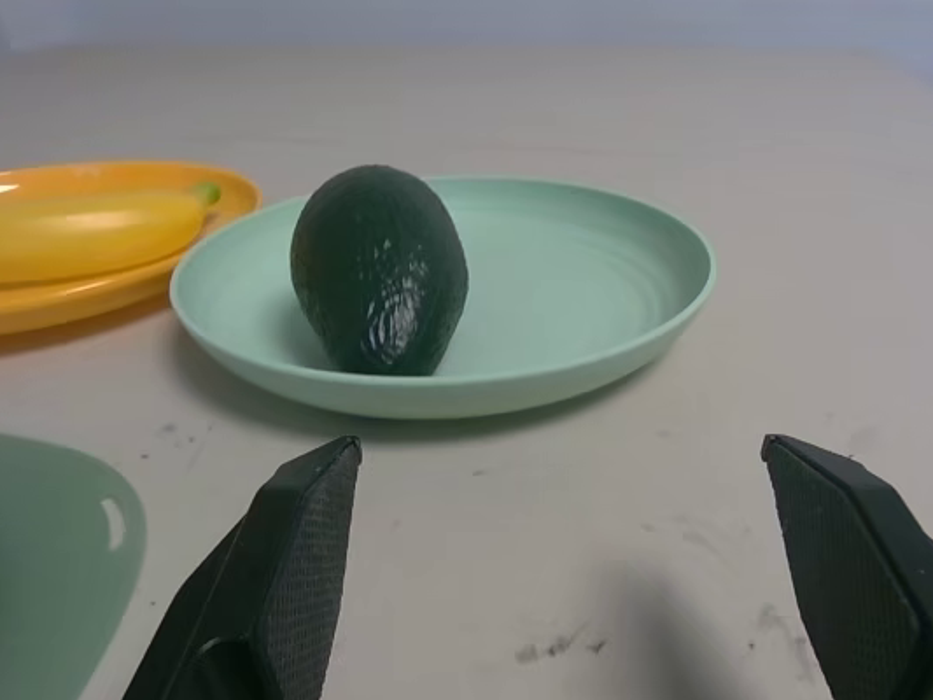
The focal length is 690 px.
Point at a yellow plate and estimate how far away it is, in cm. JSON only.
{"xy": [30, 307], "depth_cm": 23.9}
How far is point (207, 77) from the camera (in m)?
0.673
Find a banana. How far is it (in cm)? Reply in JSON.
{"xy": [46, 240], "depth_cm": 28.2}
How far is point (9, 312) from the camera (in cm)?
23.7
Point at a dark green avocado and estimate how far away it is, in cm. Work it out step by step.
Location: (377, 254)
Edges: (291, 271), (466, 271)
Span in pixels = 466 − 291 = 175 px
Physical span ≈ 5.5 cm
Distance from the camera = focal length × physical span ÷ span in pixels = 690 × 5.5 ÷ 175 = 21.7 cm
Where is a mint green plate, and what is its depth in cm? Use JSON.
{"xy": [587, 279], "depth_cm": 28.6}
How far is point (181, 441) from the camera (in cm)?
20.2
